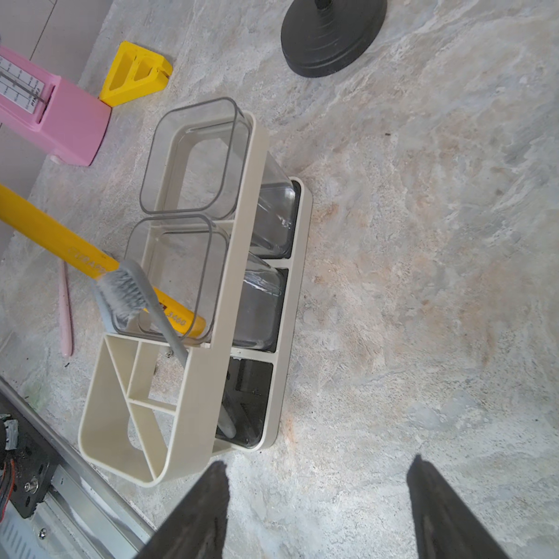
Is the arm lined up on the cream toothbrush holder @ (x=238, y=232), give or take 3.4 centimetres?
no
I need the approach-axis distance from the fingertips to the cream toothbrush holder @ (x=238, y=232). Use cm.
Still 13.9 centimetres.
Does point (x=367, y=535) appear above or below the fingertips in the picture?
In the picture, point (x=367, y=535) is below the fingertips.
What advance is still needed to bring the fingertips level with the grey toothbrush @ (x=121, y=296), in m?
Estimated 0.077 metres.
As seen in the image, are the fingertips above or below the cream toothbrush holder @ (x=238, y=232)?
In the image, the fingertips are below the cream toothbrush holder @ (x=238, y=232).
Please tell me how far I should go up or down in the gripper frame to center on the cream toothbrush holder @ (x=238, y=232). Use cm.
It's 3.0 centimetres up.
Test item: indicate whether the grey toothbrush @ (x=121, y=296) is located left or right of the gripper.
That's left.
